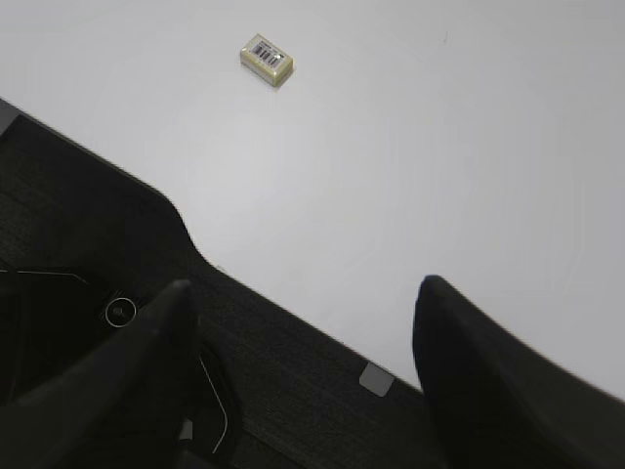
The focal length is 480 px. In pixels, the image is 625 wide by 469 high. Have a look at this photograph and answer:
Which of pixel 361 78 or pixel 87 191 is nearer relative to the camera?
pixel 361 78

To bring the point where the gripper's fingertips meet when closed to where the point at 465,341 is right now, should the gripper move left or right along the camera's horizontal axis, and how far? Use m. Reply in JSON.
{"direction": "right", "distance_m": 0.029}

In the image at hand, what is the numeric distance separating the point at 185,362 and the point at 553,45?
1.193ft

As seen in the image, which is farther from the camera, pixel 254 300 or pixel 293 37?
pixel 254 300

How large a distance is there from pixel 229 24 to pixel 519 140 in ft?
0.726

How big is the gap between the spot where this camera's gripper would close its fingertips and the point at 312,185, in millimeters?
201

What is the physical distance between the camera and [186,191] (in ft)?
1.018

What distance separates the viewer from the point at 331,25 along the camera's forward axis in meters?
0.352

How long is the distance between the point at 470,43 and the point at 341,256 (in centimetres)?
18.8

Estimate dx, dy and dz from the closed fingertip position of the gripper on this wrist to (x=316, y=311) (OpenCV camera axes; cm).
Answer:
(0.3, 3.3, 17.4)

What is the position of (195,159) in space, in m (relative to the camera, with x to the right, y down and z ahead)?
(-0.078, -0.037, 0.317)

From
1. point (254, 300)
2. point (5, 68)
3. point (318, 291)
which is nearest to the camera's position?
point (318, 291)

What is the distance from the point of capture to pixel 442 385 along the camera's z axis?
0.102 m

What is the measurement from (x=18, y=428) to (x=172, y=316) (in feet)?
0.121

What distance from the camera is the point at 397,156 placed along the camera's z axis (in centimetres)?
32.7

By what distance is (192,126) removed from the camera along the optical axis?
32.3cm

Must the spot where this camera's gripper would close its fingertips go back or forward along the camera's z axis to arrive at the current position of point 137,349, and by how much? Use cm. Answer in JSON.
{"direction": "back", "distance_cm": 3.6}

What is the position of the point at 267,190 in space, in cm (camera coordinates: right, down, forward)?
(-3.1, -1.7, 31.4)

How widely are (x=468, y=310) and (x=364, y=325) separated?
0.200m

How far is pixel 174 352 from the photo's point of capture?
9.9 cm

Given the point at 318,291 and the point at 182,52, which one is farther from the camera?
the point at 182,52

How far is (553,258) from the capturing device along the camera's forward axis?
314 millimetres

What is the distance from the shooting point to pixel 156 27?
13.45 inches

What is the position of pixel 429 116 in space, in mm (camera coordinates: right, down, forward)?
(80, -70, 337)

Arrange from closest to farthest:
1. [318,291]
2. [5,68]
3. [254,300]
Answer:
[318,291] → [5,68] → [254,300]

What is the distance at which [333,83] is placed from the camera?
13.35 inches

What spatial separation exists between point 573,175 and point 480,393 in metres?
0.296
